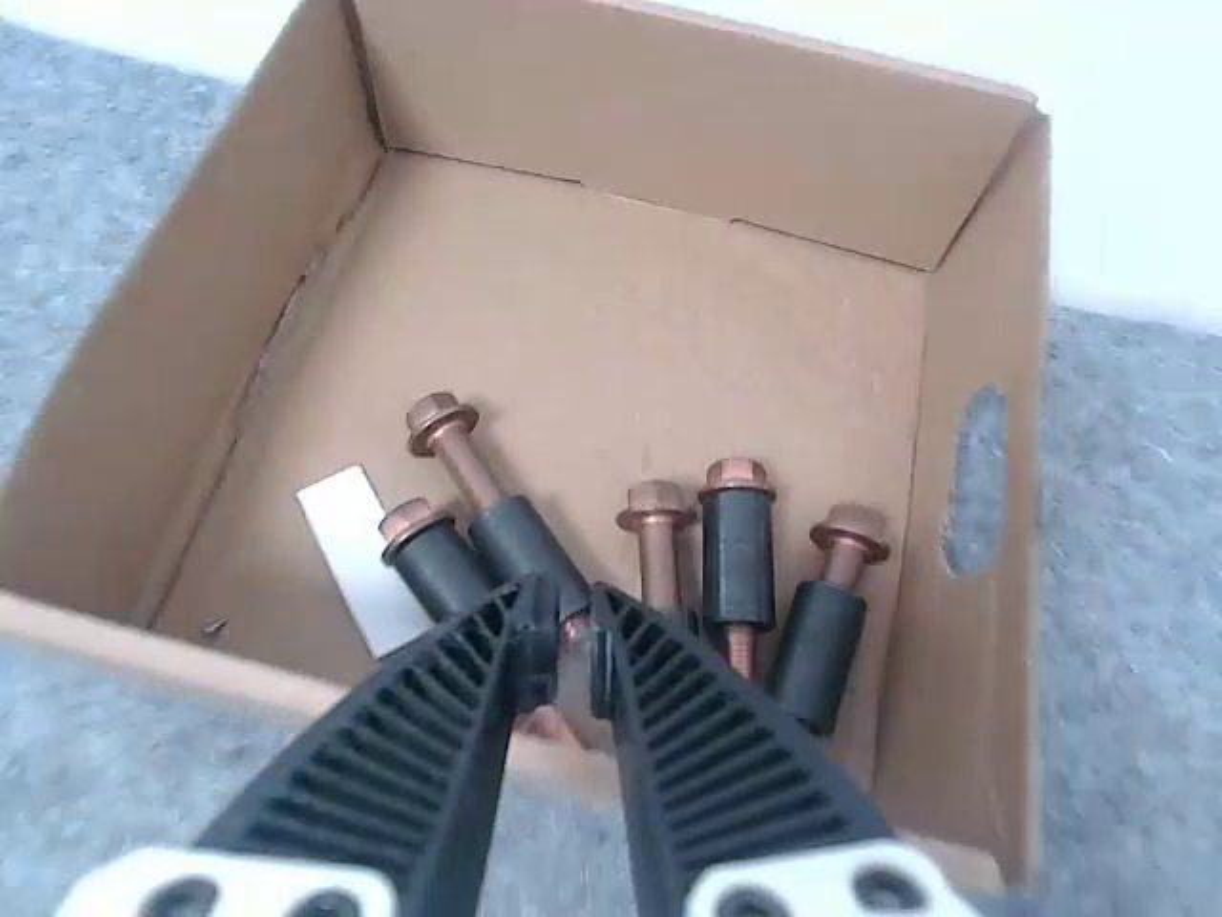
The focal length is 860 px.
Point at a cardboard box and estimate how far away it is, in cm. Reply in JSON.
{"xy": [650, 115], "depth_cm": 25.5}
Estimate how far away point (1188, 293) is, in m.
0.29
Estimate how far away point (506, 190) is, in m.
0.28
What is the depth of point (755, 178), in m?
0.27
